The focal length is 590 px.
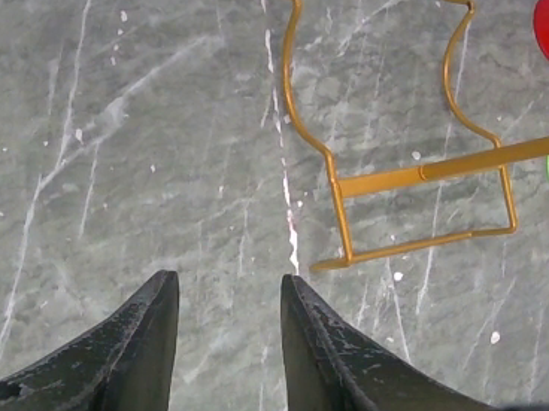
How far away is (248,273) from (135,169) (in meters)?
0.100

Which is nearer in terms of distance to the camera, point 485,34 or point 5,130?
point 5,130

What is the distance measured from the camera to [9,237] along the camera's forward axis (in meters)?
0.318

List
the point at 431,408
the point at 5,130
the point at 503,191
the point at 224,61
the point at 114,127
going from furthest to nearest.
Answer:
1. the point at 503,191
2. the point at 224,61
3. the point at 114,127
4. the point at 5,130
5. the point at 431,408

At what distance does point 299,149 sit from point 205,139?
7.0 centimetres

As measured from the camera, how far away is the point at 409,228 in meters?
0.447

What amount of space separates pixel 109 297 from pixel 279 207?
128 millimetres

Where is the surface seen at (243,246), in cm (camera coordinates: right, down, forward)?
(-2.0, 2.7, 38.3)

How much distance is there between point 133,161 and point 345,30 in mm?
193

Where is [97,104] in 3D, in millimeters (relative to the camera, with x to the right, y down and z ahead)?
(-108, -61, 349)

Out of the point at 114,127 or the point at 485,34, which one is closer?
the point at 114,127

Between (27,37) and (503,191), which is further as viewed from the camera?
(503,191)

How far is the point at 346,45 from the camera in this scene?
17.29 inches

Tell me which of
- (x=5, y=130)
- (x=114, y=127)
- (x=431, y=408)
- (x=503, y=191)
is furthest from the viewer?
(x=503, y=191)

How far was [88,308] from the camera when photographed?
0.333 m

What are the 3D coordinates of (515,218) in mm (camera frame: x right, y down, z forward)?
(194, 10, 485)

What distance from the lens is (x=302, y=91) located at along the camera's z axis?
417 mm

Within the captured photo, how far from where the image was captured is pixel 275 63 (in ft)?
1.341

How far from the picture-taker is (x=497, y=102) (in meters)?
0.505

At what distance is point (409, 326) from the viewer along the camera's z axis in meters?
0.438

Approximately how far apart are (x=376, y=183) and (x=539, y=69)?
0.840 feet

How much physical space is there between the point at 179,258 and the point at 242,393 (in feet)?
0.317

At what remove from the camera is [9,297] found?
314mm
